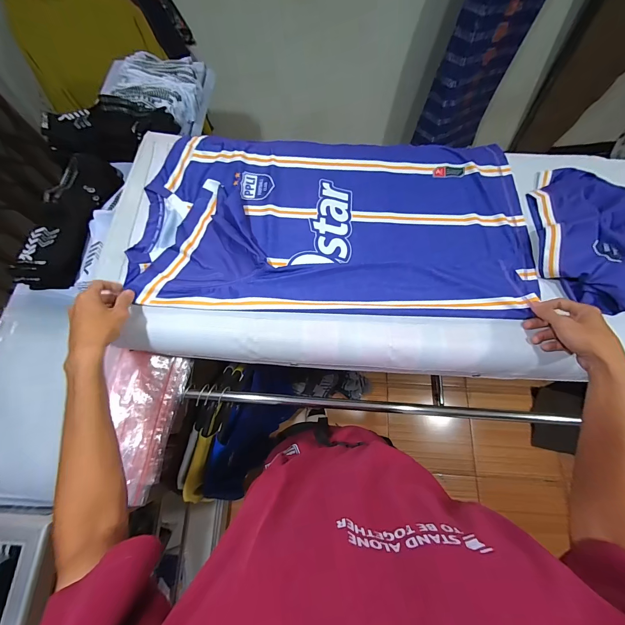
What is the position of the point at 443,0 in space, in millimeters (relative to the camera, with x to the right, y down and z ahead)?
(524, -1248, 1174)

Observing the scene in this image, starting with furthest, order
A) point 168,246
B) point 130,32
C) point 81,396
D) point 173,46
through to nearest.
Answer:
point 173,46 > point 130,32 > point 168,246 > point 81,396

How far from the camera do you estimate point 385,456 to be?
0.406 metres

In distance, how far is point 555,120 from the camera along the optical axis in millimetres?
1514

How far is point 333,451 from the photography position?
17.53 inches

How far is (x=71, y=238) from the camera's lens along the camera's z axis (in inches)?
25.46

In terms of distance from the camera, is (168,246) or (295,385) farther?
(295,385)

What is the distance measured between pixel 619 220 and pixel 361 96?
1380 mm

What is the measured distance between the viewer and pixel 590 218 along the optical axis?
1.707ft

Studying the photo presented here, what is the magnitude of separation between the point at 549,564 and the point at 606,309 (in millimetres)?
484

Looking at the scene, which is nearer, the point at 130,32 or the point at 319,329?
the point at 319,329

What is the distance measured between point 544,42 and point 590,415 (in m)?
1.785

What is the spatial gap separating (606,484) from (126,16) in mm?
1616

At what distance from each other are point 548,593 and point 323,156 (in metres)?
0.689

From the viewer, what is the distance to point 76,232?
652 millimetres

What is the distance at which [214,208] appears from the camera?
0.582 meters

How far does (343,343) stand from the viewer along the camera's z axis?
1.662ft

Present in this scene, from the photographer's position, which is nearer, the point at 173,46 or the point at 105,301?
the point at 105,301

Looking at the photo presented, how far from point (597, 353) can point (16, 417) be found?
3.241ft

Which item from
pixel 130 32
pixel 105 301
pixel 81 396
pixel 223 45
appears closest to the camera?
pixel 81 396

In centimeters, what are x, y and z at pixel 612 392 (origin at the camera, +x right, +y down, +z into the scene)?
(39.2, 10.5, 38.3)

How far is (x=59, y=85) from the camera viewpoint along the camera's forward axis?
1.024 m

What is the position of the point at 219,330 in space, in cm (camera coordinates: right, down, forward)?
(-16.0, 3.1, 50.7)
